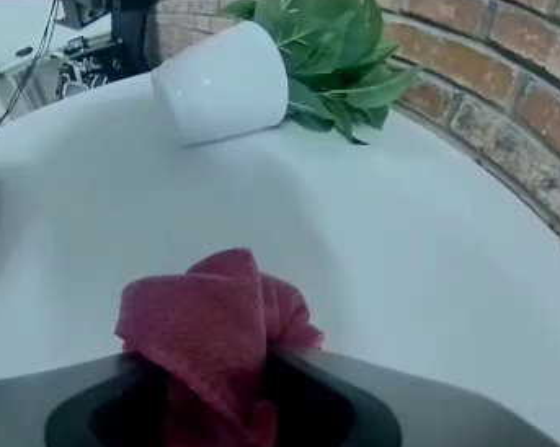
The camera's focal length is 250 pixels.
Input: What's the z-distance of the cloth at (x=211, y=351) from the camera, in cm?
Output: 7.7 cm
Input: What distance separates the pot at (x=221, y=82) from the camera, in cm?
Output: 20.1 cm
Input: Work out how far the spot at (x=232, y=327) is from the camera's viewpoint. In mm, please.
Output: 85 mm
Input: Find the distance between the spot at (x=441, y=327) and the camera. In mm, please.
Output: 152 mm
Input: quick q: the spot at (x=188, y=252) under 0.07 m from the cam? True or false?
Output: false
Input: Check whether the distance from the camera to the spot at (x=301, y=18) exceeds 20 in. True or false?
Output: false
